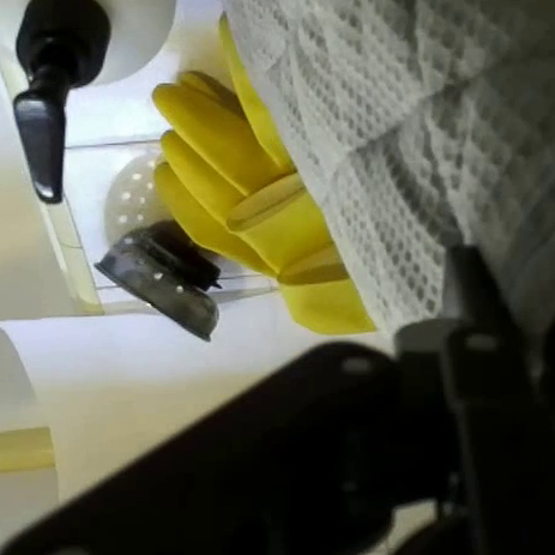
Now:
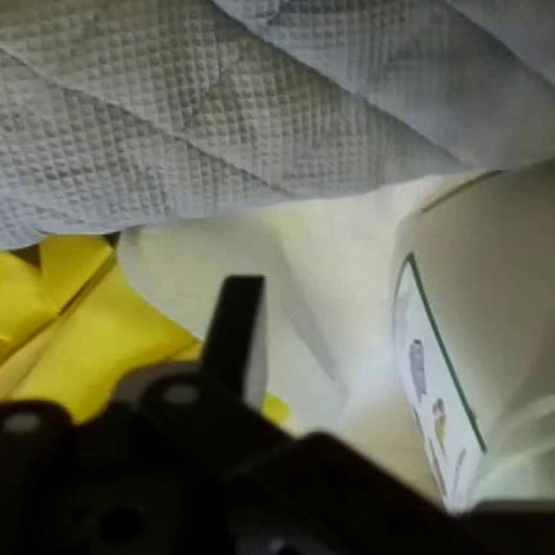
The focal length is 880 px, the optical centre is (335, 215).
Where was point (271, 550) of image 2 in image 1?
on the gripper
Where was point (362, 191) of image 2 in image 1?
out of view
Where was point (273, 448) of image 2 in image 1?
on the gripper
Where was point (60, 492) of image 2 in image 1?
on the gripper
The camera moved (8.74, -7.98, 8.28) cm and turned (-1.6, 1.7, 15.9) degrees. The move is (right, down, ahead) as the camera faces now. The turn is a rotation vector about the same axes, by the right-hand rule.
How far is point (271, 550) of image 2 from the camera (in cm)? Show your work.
Match in image 1: it moves with the camera, so can't triangulate
Estimated depth ~ 9.4 cm
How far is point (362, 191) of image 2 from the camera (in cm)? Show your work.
Match in image 1: out of view, so can't triangulate
Estimated depth ~ 38.3 cm
